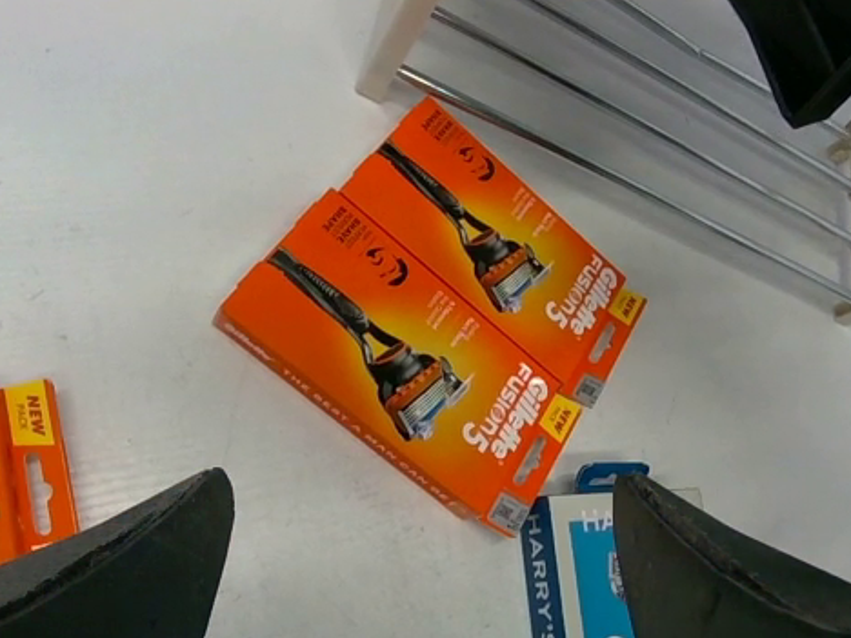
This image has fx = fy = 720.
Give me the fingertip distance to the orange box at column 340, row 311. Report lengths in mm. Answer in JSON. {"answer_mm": 243}
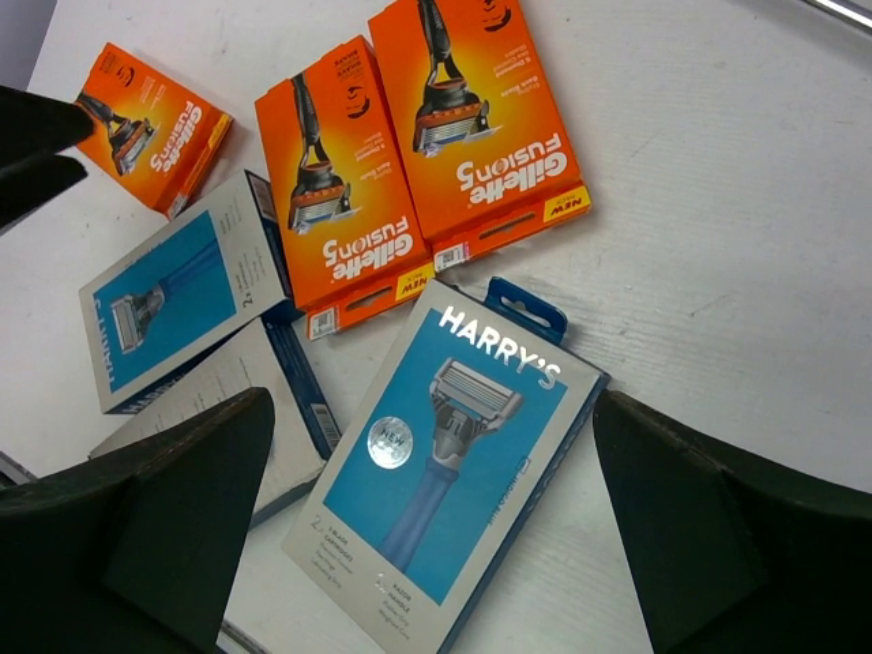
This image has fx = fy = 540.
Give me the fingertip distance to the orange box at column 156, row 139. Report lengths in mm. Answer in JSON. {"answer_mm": 414}
